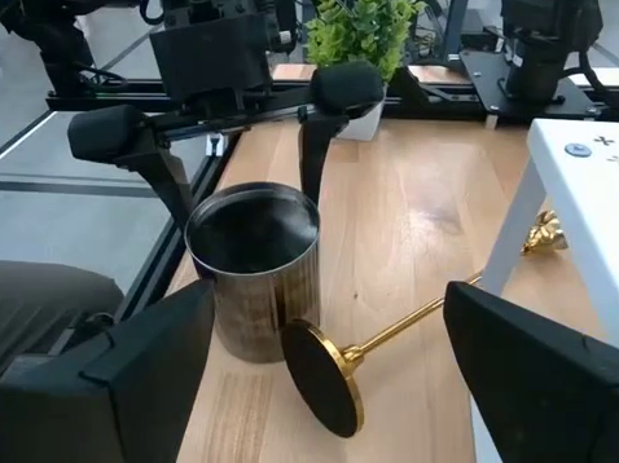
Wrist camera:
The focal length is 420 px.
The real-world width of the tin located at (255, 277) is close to 0.063 meters.
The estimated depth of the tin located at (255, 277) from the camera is 0.207 meters.
